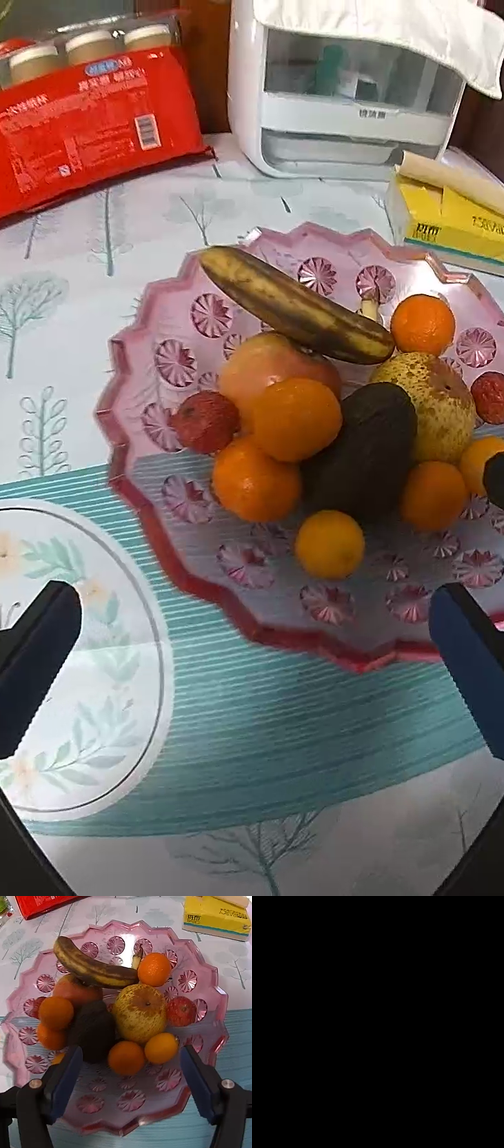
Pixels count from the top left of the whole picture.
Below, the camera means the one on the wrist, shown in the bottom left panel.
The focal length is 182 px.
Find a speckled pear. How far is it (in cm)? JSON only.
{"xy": [141, 1014], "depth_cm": 18.3}
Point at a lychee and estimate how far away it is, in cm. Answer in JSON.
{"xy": [181, 1011], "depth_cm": 18.0}
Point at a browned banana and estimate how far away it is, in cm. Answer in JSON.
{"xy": [94, 969], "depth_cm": 20.4}
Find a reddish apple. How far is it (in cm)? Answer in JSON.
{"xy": [77, 991], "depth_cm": 21.0}
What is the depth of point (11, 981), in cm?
32.8
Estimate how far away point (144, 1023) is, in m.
0.18
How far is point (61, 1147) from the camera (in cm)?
16.8
